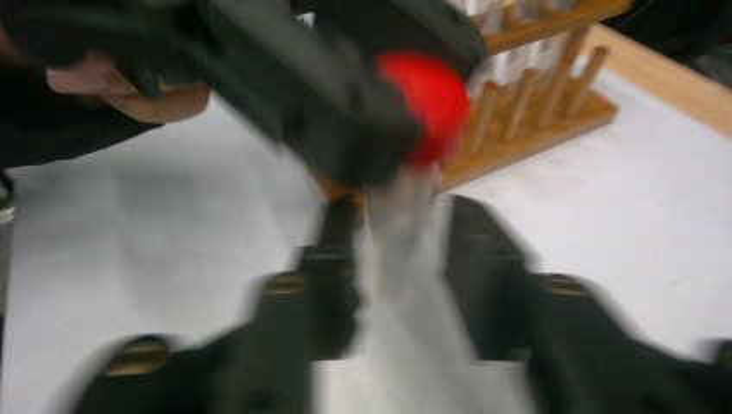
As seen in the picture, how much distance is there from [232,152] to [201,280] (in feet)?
0.37

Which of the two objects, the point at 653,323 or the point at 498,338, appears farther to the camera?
the point at 653,323

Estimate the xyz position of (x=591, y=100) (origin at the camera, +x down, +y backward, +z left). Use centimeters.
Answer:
(-8.5, -29.9, -18.1)

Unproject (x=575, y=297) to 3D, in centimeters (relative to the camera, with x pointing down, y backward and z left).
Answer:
(1.6, -6.7, -3.8)

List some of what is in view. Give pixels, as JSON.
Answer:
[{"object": "tube", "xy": [401, 225]}]

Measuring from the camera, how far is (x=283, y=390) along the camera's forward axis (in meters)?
0.05

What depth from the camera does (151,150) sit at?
0.30 m

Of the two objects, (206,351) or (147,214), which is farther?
(147,214)

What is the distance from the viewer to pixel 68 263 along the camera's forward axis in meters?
0.24

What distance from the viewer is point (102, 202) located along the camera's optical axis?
271 mm

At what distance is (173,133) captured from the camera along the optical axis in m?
0.32

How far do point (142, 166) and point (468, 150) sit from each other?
0.25m

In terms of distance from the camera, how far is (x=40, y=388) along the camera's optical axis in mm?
194

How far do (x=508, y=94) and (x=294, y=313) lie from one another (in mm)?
298

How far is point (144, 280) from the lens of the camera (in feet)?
0.76

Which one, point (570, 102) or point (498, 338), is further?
point (570, 102)

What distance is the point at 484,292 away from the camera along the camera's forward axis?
0.257 feet

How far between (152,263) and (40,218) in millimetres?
100
